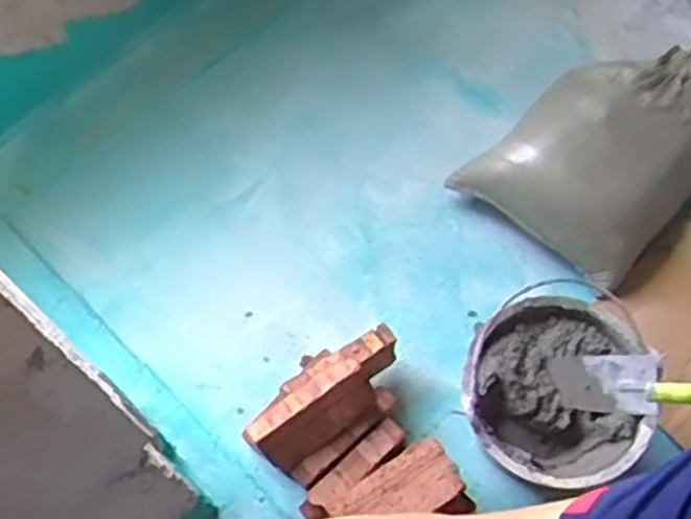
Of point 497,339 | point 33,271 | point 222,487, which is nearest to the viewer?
point 497,339

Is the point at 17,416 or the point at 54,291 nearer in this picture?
the point at 17,416

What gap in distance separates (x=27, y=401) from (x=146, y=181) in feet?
3.702

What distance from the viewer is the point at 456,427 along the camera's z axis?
1.594 m

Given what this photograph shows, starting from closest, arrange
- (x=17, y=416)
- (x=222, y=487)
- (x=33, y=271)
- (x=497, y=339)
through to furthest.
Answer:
(x=17, y=416) → (x=497, y=339) → (x=222, y=487) → (x=33, y=271)

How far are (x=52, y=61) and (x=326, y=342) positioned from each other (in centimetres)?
78.5

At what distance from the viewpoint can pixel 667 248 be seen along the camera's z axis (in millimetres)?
1536

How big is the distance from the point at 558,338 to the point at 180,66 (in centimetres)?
103.9

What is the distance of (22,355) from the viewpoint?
0.643 metres

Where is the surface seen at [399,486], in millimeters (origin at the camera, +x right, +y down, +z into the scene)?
(89, 369, 1355)

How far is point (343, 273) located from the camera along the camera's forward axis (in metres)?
1.682

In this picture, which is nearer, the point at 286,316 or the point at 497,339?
the point at 497,339

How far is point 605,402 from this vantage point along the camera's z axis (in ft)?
4.372

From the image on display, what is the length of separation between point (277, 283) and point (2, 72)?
67.1 cm

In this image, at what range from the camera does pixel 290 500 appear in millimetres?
1488

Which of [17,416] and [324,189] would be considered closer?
[17,416]

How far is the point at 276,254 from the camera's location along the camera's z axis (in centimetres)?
169.9

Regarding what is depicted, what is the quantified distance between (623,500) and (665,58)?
70.16 inches

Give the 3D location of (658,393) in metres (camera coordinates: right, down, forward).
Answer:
(0.490, 0.211, 1.297)

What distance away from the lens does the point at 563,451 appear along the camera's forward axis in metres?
1.364

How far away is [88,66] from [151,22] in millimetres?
180

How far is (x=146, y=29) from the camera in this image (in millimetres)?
1810

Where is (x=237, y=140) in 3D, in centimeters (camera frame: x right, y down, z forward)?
(-23.5, -25.9, 182.3)
